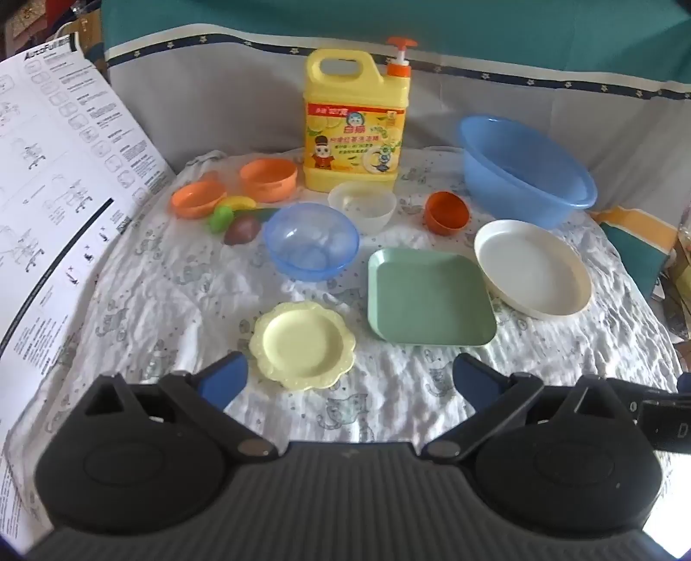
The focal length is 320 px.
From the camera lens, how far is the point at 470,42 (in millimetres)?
431

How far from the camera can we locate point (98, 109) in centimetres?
43.9

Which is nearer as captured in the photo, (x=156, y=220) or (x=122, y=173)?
(x=156, y=220)

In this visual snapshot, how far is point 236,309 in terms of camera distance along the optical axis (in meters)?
0.333

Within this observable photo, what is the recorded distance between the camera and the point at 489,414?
74mm

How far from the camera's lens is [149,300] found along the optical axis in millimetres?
337

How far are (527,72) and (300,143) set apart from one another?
1.570 feet

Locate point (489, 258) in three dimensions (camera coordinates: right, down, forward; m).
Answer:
(0.197, -0.026, 0.418)

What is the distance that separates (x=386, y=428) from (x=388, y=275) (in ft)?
0.610

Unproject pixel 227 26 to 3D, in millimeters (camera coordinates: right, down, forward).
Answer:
(-234, -485, 447)

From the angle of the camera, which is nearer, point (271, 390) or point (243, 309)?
point (271, 390)

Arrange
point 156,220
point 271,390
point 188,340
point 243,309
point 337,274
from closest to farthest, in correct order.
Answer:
point 271,390
point 188,340
point 243,309
point 337,274
point 156,220

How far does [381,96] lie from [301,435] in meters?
0.422

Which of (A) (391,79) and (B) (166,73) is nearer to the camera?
(A) (391,79)

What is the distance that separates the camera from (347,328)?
12.76 inches

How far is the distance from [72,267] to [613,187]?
105.6 cm

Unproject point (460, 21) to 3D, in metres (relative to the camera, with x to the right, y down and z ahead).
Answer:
(0.194, -0.446, 0.401)

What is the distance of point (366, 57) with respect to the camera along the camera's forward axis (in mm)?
371

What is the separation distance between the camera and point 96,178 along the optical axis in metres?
0.414

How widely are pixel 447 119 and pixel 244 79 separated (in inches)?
16.05

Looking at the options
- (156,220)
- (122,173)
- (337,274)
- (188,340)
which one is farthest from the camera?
(122,173)

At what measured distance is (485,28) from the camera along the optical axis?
0.401 metres

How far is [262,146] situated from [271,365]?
491 mm
